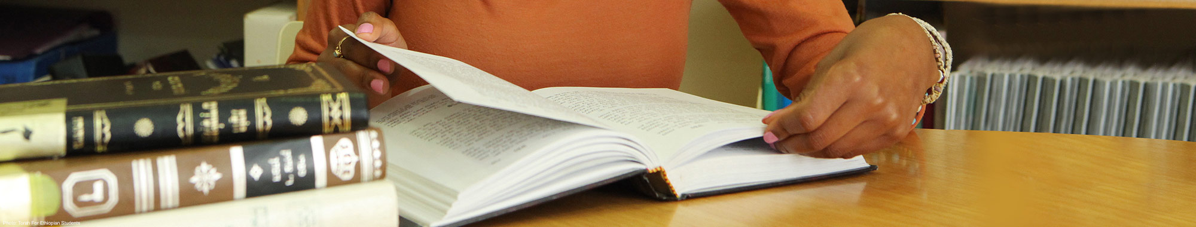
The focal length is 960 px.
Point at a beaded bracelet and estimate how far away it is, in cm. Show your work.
Location: (937, 58)
Endpoints: (924, 21), (937, 98)
Span in the image = √((937 - 924)² + (98 - 21)²) = 78 px
Actual span ≈ 5.5 cm
Depth = focal length · actual span / span in the image = 960 · 5.5 / 78 = 67.7 cm
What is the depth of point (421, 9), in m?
0.833
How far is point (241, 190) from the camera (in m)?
0.400
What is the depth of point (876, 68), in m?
0.591
